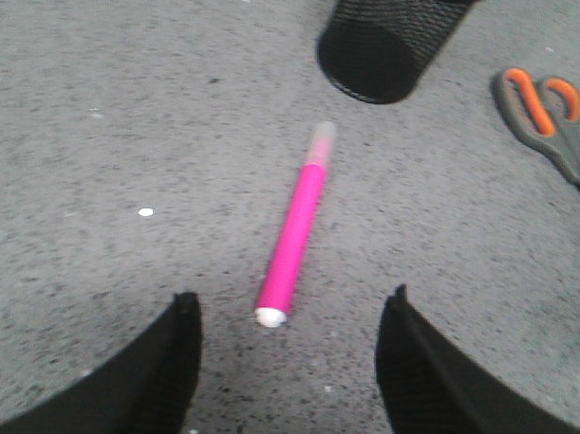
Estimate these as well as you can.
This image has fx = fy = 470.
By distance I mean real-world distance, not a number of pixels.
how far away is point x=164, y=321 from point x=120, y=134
roughly 20.3 centimetres
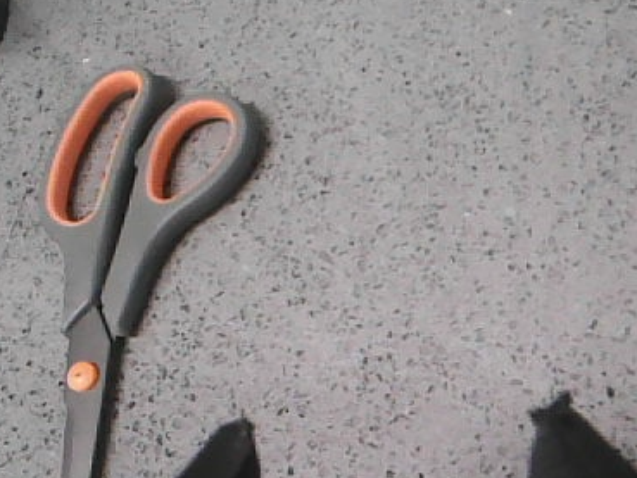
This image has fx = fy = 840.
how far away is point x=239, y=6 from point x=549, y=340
roughly 19.1 centimetres
